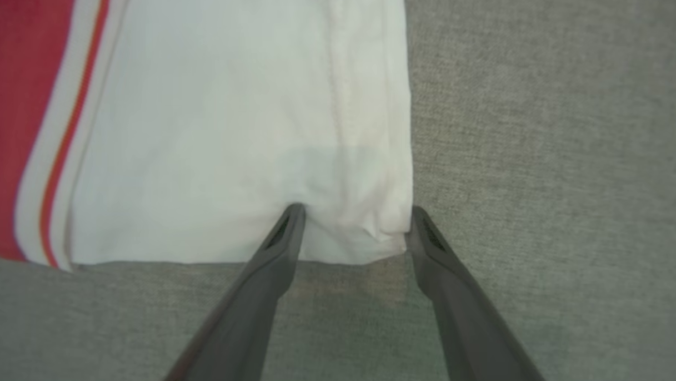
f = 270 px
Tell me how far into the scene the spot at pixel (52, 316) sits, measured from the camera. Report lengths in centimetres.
Around 10.6 centimetres.
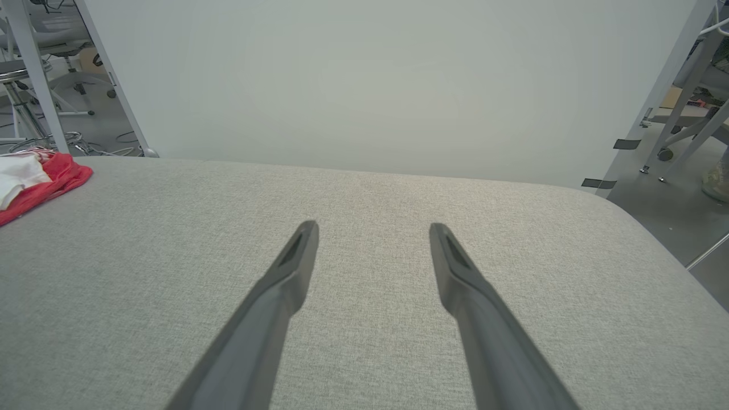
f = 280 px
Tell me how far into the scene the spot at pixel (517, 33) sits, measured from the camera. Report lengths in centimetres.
Around 46.8 centimetres.
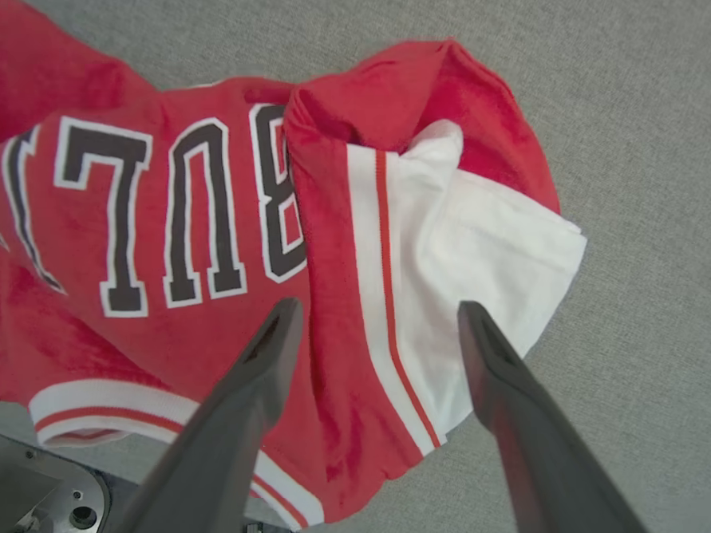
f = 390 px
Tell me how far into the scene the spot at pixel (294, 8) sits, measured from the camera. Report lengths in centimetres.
Around 17.0 centimetres.
